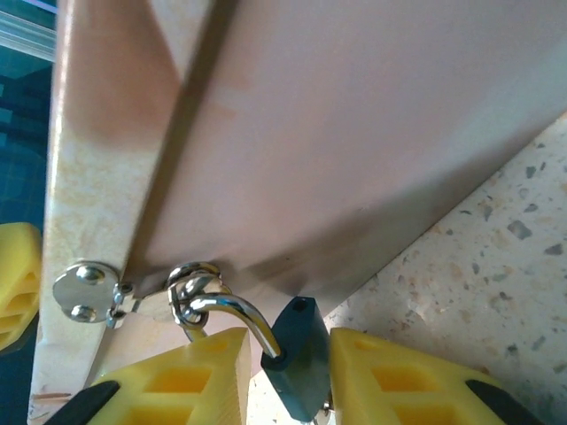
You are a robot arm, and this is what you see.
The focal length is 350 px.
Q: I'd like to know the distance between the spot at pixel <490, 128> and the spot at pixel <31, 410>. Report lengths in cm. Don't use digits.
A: Seventeen centimetres
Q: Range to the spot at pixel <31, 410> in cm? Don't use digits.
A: Twelve centimetres
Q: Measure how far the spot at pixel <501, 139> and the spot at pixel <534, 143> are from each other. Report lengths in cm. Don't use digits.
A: One centimetre
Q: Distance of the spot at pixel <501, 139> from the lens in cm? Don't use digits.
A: Seven centimetres
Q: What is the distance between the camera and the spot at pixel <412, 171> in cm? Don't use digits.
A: Seven centimetres
